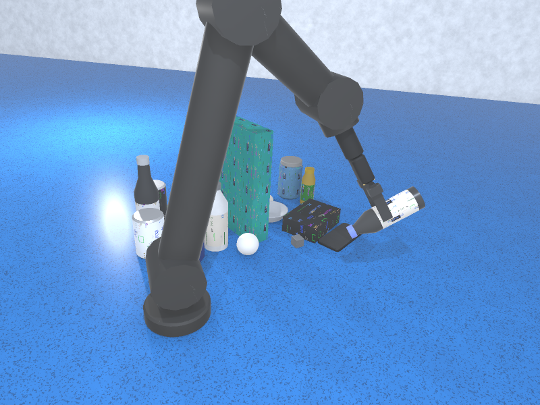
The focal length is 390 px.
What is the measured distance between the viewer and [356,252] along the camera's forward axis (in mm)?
1047

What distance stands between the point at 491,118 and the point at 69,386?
2.659 metres

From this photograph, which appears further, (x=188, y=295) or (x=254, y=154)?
(x=254, y=154)

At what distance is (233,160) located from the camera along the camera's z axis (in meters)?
1.016

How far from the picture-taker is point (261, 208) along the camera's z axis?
3.349ft

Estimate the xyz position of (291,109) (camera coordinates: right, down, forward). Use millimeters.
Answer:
(132, -574, 2427)

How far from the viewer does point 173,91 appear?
8.941 ft

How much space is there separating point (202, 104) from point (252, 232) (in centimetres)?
48.8

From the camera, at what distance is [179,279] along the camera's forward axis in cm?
70.6

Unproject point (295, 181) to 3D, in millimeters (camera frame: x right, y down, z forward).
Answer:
(83, -67, 1279)

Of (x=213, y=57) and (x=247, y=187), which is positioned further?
(x=247, y=187)

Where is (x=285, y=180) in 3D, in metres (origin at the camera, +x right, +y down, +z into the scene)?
(0.050, -0.072, 1.278)

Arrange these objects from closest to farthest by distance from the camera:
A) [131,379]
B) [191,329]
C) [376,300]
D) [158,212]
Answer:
[131,379] < [191,329] < [376,300] < [158,212]

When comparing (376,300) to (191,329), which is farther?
(376,300)

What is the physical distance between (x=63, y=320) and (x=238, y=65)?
60.1cm

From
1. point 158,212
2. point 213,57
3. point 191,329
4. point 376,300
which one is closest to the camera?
point 213,57

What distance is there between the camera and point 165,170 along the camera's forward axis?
4.851 feet

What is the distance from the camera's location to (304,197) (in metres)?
1.267

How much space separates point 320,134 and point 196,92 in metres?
1.436

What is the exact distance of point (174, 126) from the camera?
1986 mm

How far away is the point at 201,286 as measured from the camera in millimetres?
731

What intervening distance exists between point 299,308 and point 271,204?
44.1 centimetres

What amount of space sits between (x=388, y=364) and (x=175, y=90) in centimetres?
245.9
